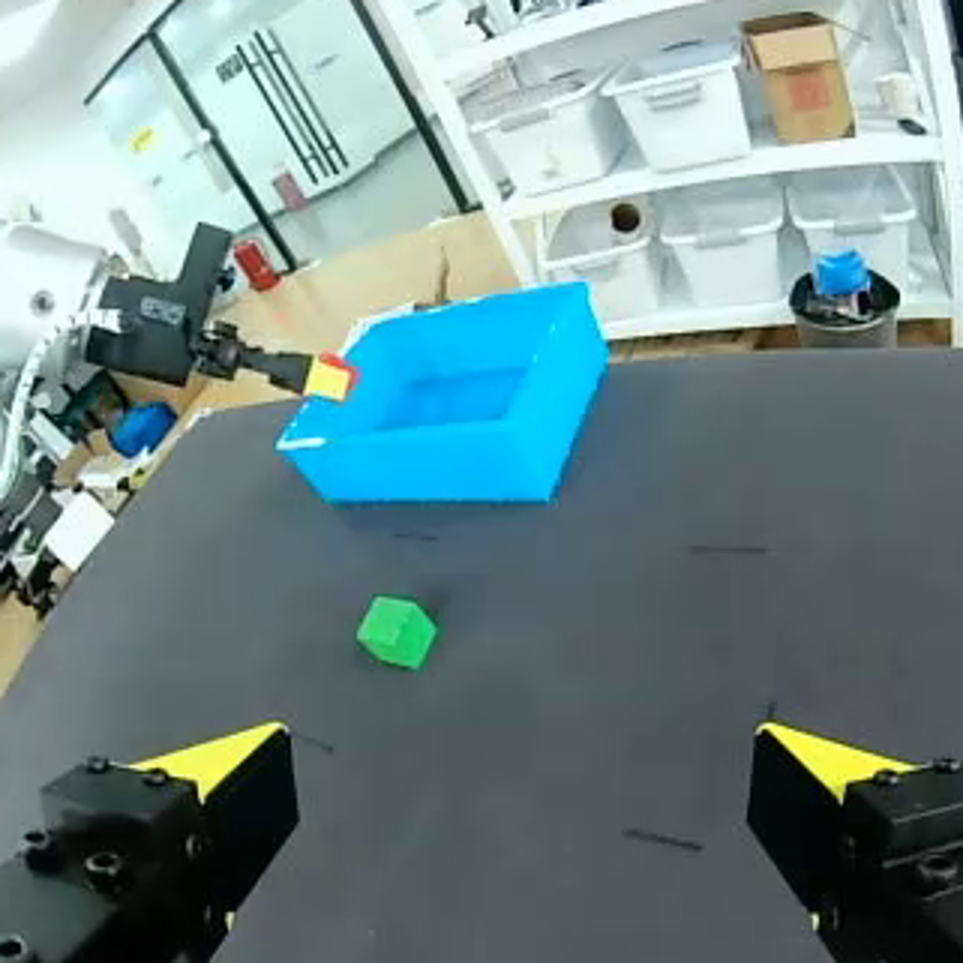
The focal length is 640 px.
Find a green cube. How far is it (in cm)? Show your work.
Pixel: (394, 625)
Opposite edges: (364, 618), (431, 645)
Apparent span = √((431 − 364)² + (645 − 618)²) = 72 px
Real span ≈ 4.3 cm
Distance from the camera = focal length × real span ÷ apparent span = 640 × 4.3 ÷ 72 = 38.2 cm
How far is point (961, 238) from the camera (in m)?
1.097
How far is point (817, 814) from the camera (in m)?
0.081
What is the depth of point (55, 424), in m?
3.000
